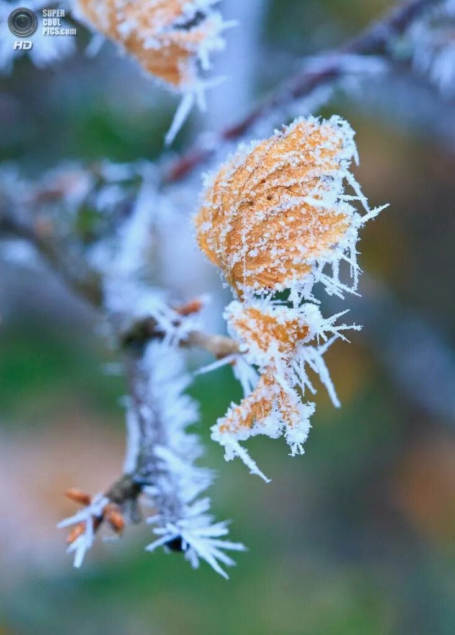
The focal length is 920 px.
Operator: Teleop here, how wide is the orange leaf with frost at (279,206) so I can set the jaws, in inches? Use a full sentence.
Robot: Measured across, the orange leaf with frost at (279,206) comes to 1.1in.
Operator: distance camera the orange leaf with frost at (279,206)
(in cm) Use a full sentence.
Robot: Relative to the camera, the orange leaf with frost at (279,206) sits at a depth of 18.8cm.
